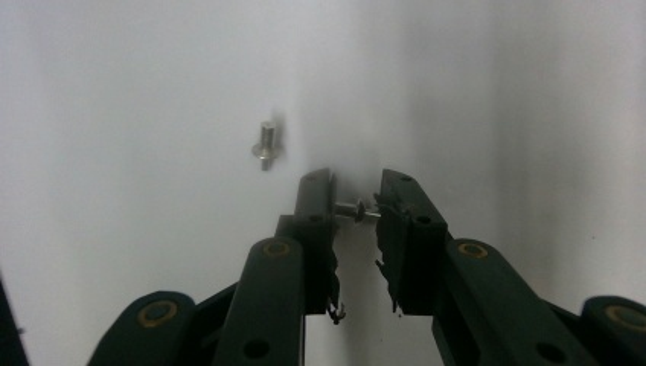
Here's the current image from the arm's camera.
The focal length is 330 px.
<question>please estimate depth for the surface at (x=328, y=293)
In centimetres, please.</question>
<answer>Estimated at 7.5 cm.</answer>
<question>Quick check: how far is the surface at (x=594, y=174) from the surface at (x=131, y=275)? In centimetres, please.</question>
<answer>My estimate is 16.9 cm.</answer>
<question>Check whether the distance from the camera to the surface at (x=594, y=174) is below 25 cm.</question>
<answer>Yes</answer>
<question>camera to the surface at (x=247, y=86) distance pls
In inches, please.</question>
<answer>I'd say 4.3 in.</answer>
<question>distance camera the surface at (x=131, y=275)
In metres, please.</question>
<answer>I'd say 0.124 m.</answer>
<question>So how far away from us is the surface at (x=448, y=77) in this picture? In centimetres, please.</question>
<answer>Depth: 10.7 cm.</answer>
